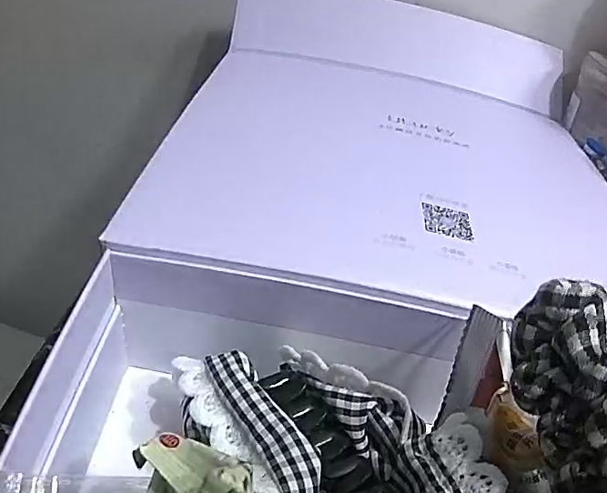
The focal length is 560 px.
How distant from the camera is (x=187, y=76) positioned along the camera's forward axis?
425mm

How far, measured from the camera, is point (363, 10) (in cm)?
34.8

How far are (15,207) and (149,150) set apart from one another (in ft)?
0.610

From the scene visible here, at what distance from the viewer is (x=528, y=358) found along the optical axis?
10.9 centimetres

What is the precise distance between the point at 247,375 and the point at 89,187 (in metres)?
0.409

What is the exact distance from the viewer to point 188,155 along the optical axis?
0.708 ft

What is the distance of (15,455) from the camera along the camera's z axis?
0.109 meters

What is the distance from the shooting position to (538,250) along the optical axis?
20.4 cm

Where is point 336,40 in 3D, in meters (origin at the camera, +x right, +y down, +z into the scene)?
(0.026, -0.135, 0.349)

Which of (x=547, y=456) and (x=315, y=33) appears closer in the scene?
(x=547, y=456)

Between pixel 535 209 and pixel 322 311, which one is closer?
pixel 322 311

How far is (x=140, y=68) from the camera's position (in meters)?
0.426

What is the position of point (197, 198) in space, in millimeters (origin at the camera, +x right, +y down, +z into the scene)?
(-36, -17, 190)

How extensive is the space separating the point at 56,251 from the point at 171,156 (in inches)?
16.28

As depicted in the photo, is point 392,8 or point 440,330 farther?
point 392,8

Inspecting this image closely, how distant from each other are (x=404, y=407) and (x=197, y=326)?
7.4 centimetres

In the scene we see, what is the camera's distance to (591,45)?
1.134 feet

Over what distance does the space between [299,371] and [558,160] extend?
8.39 inches

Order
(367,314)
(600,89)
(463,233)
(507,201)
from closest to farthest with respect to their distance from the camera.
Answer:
1. (367,314)
2. (463,233)
3. (507,201)
4. (600,89)

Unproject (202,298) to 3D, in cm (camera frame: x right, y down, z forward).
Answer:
(-3.2, 1.6, 17.3)

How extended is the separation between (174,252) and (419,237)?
83 mm

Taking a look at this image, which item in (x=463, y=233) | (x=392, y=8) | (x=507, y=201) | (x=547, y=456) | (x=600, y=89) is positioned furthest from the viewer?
(x=392, y=8)

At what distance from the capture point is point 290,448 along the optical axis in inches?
5.23
